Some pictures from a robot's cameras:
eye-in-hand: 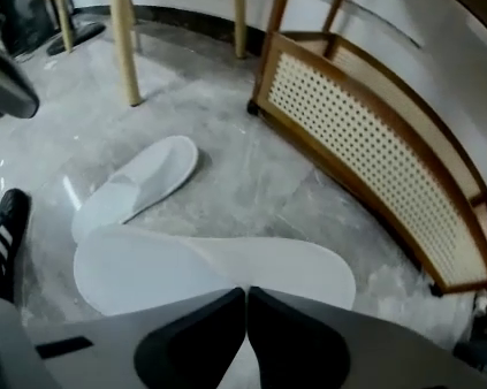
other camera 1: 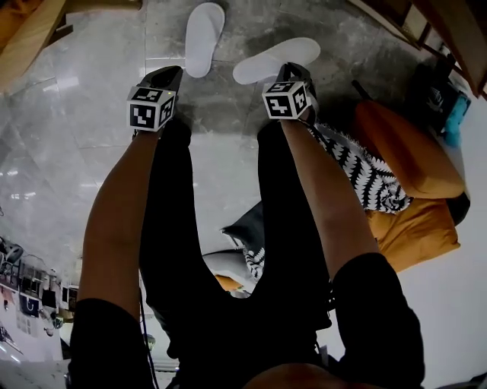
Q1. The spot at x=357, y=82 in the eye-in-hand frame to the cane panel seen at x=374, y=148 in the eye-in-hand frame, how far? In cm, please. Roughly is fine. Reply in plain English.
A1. 10 centimetres or so.

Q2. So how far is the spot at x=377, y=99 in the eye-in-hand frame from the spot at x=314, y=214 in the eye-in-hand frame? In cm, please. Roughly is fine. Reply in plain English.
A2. ~22 centimetres

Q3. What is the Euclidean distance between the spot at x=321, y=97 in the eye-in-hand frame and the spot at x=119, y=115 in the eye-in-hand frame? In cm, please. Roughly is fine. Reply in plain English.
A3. Approximately 44 centimetres.

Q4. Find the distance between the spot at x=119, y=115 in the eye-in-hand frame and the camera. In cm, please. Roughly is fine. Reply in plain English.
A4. Its depth is about 36 centimetres.

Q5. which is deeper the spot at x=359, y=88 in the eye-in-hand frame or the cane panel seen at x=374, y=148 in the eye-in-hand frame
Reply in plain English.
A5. The cane panel seen at x=374, y=148 in the eye-in-hand frame is farther.

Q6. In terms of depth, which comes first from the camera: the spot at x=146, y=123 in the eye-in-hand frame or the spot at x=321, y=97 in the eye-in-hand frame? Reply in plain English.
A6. The nearer one is the spot at x=321, y=97 in the eye-in-hand frame.

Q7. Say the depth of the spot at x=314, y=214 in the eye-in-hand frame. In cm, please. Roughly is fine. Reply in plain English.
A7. Its depth is about 32 centimetres.

